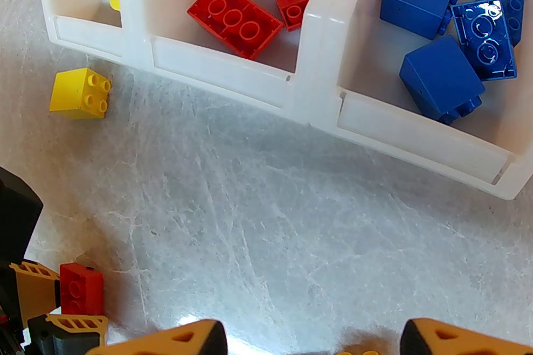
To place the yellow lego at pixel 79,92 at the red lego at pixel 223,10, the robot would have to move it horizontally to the right in the image.
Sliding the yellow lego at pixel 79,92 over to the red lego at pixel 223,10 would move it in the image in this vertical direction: up.
